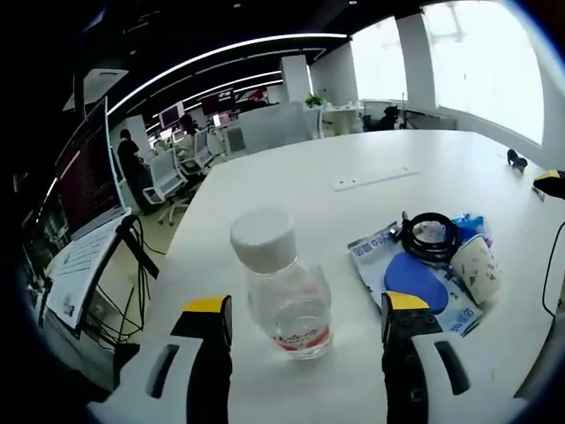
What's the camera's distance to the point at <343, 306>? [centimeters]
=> About 21.6 centimeters.
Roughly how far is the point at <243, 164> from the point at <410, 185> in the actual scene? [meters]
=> About 0.677 meters.
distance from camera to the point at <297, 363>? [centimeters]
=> About 16.3 centimeters.
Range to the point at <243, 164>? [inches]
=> About 31.2 inches.
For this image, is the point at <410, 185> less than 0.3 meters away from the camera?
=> Nope.
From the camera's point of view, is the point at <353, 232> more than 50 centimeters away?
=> Nope.
